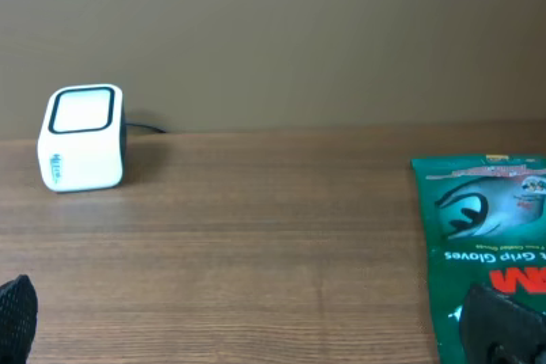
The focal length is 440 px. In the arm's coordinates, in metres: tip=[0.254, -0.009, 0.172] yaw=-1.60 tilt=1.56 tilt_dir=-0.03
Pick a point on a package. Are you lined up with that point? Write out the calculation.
Package: pixel (514, 239)
Spot straight below the gripper: below the image
Error right in the image ≈ 0.222 m
Error up in the image ≈ 0.231 m
Image right, in the arm's axes = (cos(yaw), sin(yaw)) = (cos(-1.60), sin(-1.60)) = (-0.029, -1.000)
Image up, in the arm's axes = (-sin(yaw), cos(yaw)) = (1.000, -0.029)
Move = error right × image right + error up × image up = 0.222 × (-0.029, -1.000) + 0.231 × (1.000, -0.029) = (0.225, -0.229) m
New position = tip + move = (0.254, -0.009) + (0.225, -0.229) = (0.479, -0.238) m
Length of the move = √(0.225² + (-0.229)²) = 0.321 m
Lined up (within 0.02 m)? 0.321 ≥ 0.02, so no
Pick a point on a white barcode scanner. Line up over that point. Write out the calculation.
White barcode scanner: pixel (82, 137)
Spot straight below the gripper: below the image
Error right in the image ≈ -0.189 m
Error up in the image ≈ 0.373 m
Image right, in the arm's axes = (cos(yaw), sin(yaw)) = (cos(-1.60), sin(-1.60)) = (-0.029, -1.000)
Image up, in the arm's axes = (-sin(yaw), cos(yaw)) = (1.000, -0.029)
Move = error right × image right + error up × image up = -0.189 × (-0.029, -1.000) + 0.373 × (1.000, -0.029) = (0.378, 0.178) m
New position = tip + move = (0.254, -0.009) + (0.378, 0.178) = (0.632, 0.169) m
Length of the move = √(0.378² + 0.178²) = 0.418 m
Lined up already (within 0.02 m)? 0.418 ≥ 0.02, so no
